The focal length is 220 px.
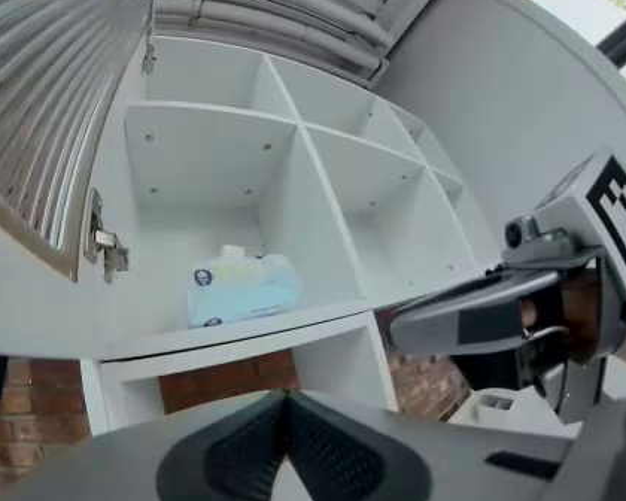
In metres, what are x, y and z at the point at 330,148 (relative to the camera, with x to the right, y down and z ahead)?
(0.037, -0.207, 0.446)

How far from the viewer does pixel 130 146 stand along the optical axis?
276mm

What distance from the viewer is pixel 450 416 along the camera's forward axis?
0.673 metres

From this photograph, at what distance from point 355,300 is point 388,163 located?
41.7cm

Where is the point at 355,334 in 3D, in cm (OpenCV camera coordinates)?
(5.6, 10.7, 27.6)

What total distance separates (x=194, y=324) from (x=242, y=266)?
87 millimetres

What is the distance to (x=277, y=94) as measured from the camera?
425mm

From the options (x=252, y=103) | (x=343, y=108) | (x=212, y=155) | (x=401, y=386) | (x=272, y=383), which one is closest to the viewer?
(x=212, y=155)

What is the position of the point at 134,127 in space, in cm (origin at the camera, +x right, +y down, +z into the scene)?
(-25.2, -19.1, 25.5)

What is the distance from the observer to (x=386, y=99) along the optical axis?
1372 mm

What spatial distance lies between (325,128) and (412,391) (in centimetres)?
78.1

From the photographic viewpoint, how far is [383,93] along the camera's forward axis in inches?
54.60

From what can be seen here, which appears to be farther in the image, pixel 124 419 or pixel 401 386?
pixel 401 386

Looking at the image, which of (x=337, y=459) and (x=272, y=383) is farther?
(x=272, y=383)

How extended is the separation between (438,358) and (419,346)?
0.847m

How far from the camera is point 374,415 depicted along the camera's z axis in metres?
0.072

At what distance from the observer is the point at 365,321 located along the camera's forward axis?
0.258 metres

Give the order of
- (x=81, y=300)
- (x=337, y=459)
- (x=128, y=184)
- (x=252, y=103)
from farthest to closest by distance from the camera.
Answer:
(x=252, y=103), (x=128, y=184), (x=81, y=300), (x=337, y=459)

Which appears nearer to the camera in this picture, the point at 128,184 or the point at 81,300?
the point at 81,300

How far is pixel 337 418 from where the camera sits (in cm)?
7.2

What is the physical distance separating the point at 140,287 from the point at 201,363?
0.294 m

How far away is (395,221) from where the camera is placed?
686mm

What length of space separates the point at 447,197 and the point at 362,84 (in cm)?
96.4
